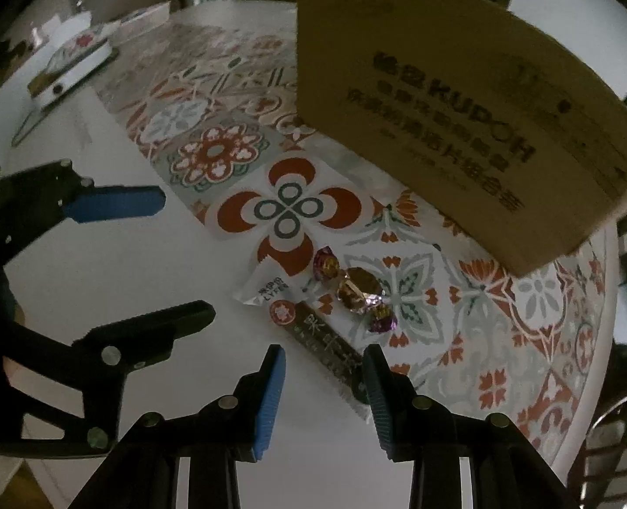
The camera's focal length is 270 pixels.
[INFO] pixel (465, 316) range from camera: 14.9 cm
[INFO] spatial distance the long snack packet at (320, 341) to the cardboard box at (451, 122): 13.7 cm
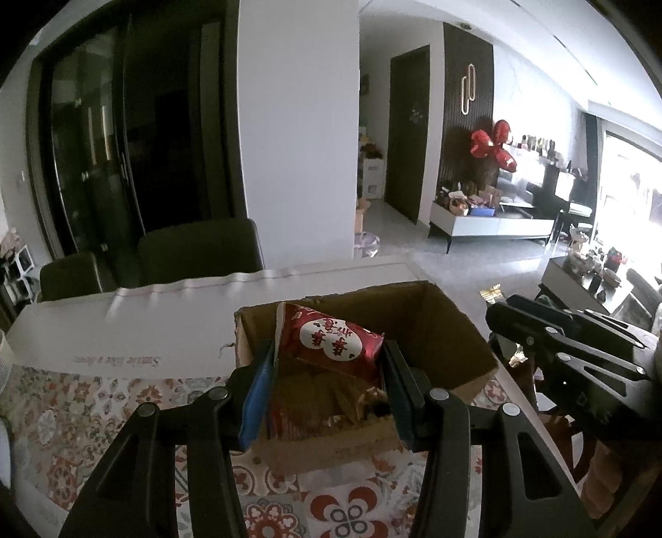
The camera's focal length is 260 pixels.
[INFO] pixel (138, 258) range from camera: 55.8 cm
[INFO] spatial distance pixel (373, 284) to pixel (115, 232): 159.8 cm
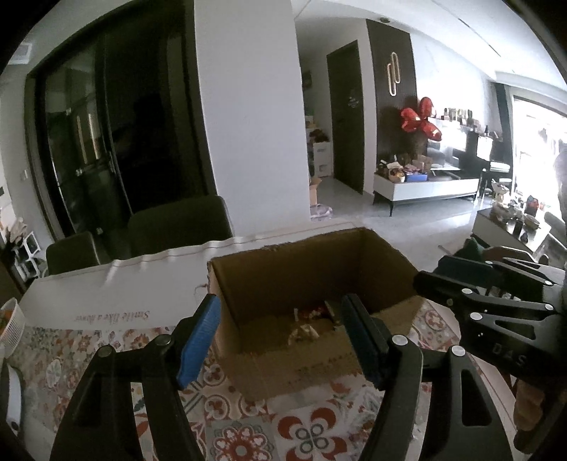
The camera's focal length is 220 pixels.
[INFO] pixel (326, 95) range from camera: 289.6 cm
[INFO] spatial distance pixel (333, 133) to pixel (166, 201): 272.2 cm
